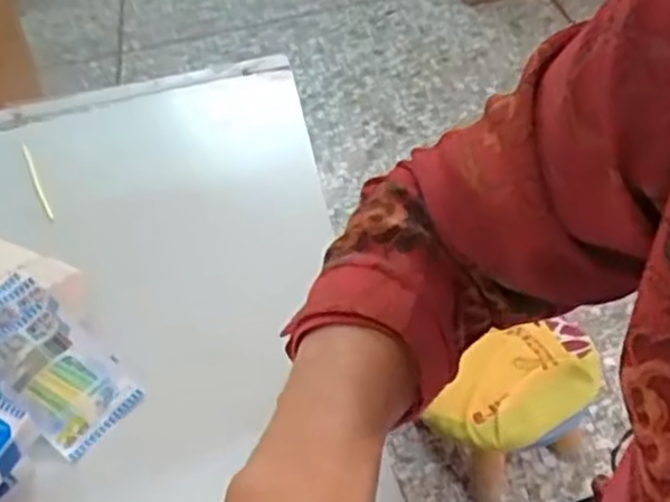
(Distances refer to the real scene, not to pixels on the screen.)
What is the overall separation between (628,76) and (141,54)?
2.679m

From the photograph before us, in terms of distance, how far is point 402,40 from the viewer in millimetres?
2597

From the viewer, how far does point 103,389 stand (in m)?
0.529

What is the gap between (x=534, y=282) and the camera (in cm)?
34.6

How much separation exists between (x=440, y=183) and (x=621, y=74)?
10.2 cm

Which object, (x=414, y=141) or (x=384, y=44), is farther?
(x=384, y=44)

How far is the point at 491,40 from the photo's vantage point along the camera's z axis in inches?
95.91

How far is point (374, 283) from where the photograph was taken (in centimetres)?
33.7

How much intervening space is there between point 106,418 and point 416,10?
250.9 cm

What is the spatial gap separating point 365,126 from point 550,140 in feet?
5.973

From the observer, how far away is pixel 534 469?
1201 mm

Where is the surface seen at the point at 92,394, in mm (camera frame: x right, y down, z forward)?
(-165, 97, 526)

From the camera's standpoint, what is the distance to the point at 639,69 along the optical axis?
0.266 metres

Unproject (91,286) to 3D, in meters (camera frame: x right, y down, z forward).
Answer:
(-0.186, 0.027, 0.591)

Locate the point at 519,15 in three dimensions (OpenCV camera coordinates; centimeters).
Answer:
(59.7, -76.4, 256.3)

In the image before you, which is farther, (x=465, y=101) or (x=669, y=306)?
(x=465, y=101)

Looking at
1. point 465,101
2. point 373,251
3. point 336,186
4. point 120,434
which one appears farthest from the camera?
point 465,101

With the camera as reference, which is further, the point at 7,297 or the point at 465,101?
the point at 465,101

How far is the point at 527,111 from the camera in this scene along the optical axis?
0.323 metres

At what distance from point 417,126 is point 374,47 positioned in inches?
25.64

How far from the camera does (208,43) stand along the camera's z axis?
2.858 m

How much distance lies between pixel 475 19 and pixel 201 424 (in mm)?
2245

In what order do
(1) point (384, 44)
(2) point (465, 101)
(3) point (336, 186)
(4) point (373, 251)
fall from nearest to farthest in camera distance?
(4) point (373, 251)
(3) point (336, 186)
(2) point (465, 101)
(1) point (384, 44)
